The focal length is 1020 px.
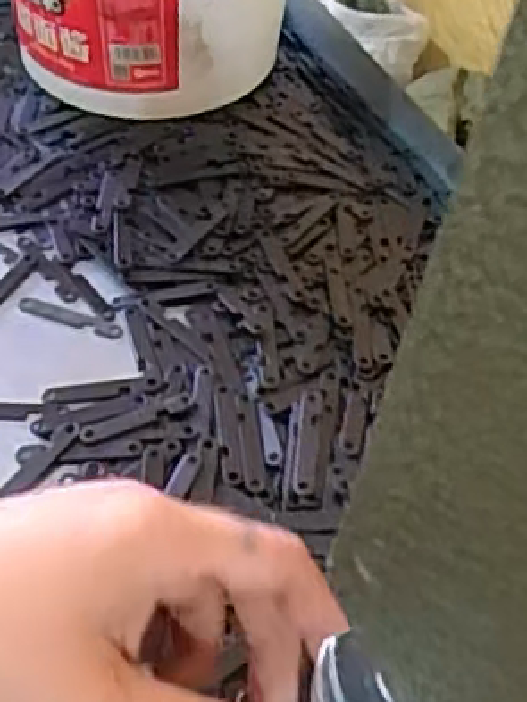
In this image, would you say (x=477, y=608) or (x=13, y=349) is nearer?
(x=477, y=608)

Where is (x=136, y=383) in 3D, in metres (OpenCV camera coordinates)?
(-0.057, 0.014, 0.455)

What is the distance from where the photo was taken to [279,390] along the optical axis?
453mm

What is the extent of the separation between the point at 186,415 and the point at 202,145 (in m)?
0.19

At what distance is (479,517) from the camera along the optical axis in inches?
3.94

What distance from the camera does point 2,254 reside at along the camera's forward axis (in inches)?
19.74

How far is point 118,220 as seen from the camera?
520 millimetres

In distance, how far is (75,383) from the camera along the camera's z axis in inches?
17.77

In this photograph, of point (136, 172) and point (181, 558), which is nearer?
point (181, 558)

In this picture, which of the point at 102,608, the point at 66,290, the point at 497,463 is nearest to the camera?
the point at 497,463

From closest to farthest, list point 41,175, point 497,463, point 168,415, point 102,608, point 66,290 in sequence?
1. point 497,463
2. point 102,608
3. point 168,415
4. point 66,290
5. point 41,175

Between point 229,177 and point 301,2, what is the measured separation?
0.16m

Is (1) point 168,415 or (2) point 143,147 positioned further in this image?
(2) point 143,147

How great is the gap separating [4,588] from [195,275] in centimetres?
26.1

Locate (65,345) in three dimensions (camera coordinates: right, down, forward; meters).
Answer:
(-0.091, -0.002, 0.467)

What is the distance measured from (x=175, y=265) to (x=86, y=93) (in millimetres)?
134

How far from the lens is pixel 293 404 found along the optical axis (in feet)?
1.48

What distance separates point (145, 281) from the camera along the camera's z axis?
0.50 metres

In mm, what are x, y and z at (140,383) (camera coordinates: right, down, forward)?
(-55, 14, 455)

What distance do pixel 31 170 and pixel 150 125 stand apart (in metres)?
0.08

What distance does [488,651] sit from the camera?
0.350 feet

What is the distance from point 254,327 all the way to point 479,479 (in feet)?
1.26

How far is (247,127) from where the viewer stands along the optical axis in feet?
1.90
